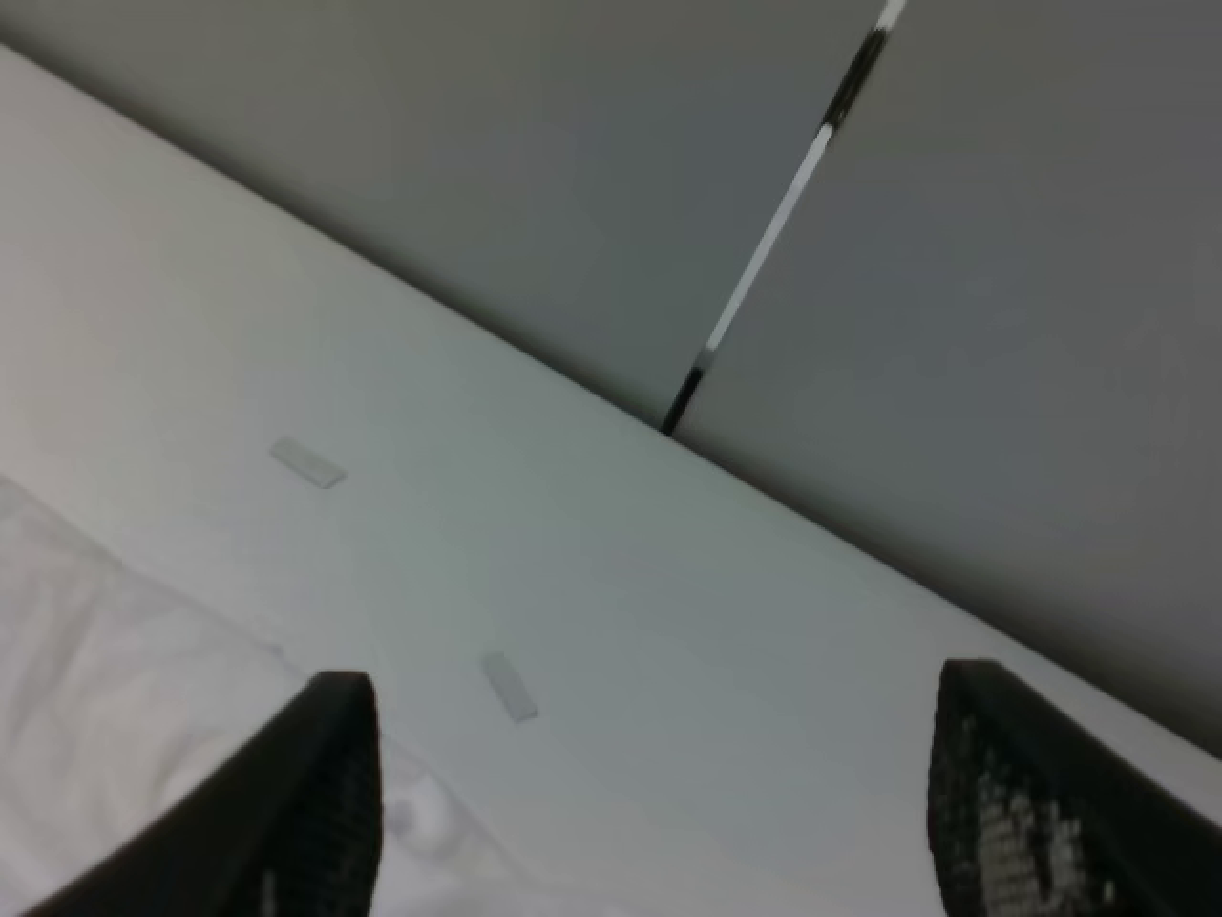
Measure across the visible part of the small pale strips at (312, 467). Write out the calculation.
Physical size ≈ 3.2 cm
Edge pixels: (274, 444), (338, 483)
Size in the image = √((338 − 274)² + (483 − 444)²) = 75 px
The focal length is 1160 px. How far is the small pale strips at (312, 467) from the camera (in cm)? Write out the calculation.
Depth = focal length × physical size / size in the image = 1160 × 3.2 / 75 = 49.5 cm
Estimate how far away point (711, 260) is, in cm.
51.5
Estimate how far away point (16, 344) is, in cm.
49.6
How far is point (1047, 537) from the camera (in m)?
0.548
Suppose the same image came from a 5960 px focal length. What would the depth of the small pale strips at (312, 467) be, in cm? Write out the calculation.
Depth = focal length × physical size / size in the image = 5960 × 3.2 / 75 = 254.3 cm
